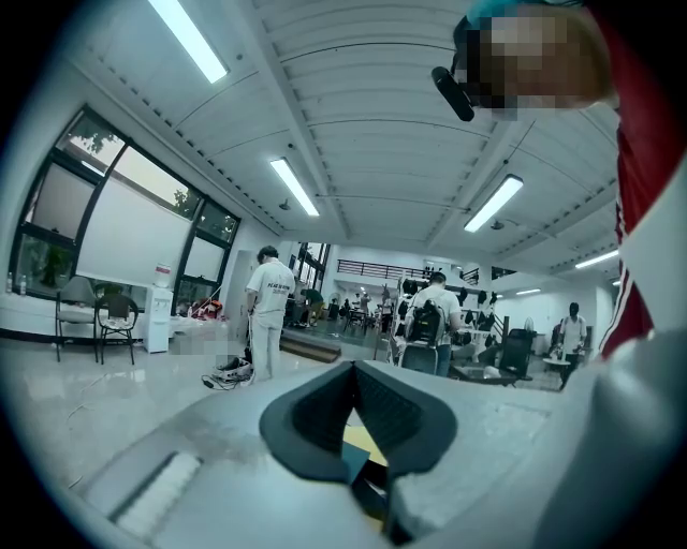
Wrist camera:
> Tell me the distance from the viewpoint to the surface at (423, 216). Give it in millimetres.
2535 mm
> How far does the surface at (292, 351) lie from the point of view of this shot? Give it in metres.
2.879 m
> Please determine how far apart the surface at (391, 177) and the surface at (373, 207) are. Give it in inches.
29.9 in
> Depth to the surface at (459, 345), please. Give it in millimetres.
2437 mm
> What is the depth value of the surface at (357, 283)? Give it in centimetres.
495.5 cm
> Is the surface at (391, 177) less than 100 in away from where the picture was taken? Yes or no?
yes
